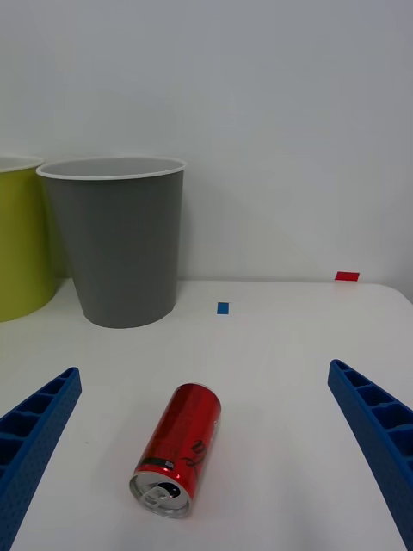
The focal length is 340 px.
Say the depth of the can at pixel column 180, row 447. around 27.8 centimeters
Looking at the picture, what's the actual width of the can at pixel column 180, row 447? around 5.0 centimeters
